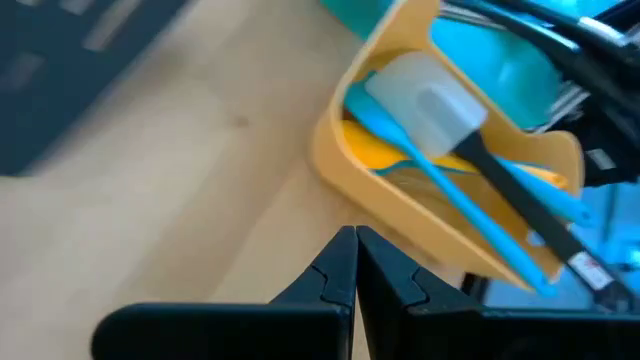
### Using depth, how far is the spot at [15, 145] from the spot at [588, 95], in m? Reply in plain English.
The vector from the spot at [15, 145] to the spot at [588, 95] has a length of 0.441 m.

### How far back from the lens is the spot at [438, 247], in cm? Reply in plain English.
The spot at [438, 247] has a depth from the camera of 24.4 cm.

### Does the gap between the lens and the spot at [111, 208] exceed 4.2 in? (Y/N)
Y

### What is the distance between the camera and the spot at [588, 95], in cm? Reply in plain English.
The range from the camera to the spot at [588, 95] is 30.2 cm.

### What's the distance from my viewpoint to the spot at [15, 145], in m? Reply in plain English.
The spot at [15, 145] appears at a camera distance of 0.174 m.

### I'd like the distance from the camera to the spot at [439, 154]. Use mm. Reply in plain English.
The spot at [439, 154] sits 251 mm from the camera.

